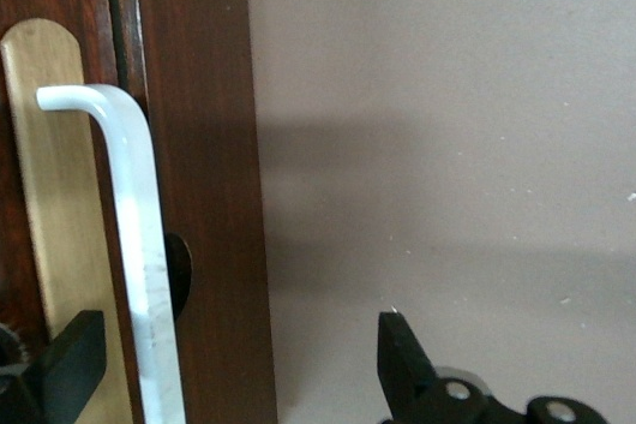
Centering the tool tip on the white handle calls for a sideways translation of 0.04 m left.
